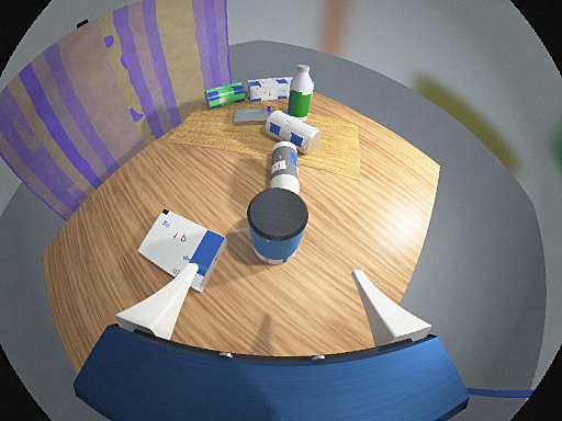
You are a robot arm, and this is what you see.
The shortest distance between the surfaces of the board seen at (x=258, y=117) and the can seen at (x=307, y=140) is 23 millimetres.
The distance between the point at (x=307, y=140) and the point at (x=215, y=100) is 331 millimetres.
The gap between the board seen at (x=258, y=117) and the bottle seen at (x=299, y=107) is 44 millimetres.
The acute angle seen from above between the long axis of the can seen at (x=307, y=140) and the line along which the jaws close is 38°.
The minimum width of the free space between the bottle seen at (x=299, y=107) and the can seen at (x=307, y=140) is 49 millimetres.
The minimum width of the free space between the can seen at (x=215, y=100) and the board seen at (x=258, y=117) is 50 millimetres.
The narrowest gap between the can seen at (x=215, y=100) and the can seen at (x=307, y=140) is 177 millimetres.
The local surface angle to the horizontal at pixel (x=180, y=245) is 0°.
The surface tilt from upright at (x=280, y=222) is 90°.
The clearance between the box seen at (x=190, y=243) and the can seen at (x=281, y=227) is 44 millimetres.
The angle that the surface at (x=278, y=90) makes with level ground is 90°.
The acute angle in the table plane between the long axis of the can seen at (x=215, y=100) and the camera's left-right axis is 27°.
